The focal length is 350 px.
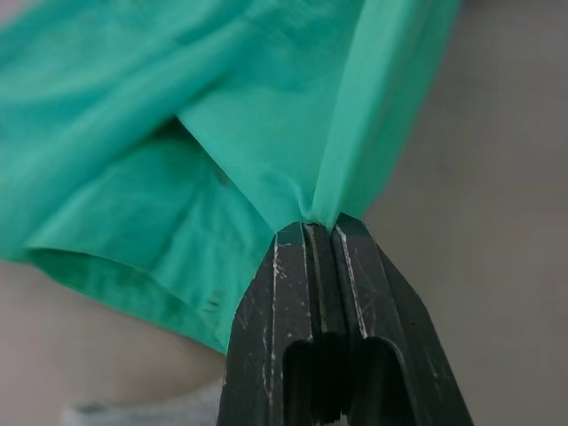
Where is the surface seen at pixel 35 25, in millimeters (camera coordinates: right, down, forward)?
(-150, -111, 213)

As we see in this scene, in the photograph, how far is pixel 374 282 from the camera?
64mm

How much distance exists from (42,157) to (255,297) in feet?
0.49

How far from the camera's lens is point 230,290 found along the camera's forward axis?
0.424 ft

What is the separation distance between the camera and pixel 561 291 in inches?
4.64

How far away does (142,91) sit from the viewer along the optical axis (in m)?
0.16

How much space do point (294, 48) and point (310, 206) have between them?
0.330 feet

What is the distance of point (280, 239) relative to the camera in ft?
0.25

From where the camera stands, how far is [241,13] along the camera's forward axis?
0.548ft

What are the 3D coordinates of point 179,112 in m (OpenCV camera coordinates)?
(-0.045, -0.042, 0.155)

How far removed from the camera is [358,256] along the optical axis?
6.9 centimetres

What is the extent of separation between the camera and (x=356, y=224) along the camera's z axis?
0.260ft

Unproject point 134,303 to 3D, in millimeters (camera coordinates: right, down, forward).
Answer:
(-60, 39, 142)

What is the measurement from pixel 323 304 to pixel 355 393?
0.02 metres

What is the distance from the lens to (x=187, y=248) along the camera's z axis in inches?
5.48

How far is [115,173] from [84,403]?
9.3 centimetres

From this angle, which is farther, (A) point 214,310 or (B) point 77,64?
(B) point 77,64

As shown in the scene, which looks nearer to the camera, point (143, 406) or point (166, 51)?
point (143, 406)

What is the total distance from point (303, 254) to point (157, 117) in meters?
0.12

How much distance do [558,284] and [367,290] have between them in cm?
9.9
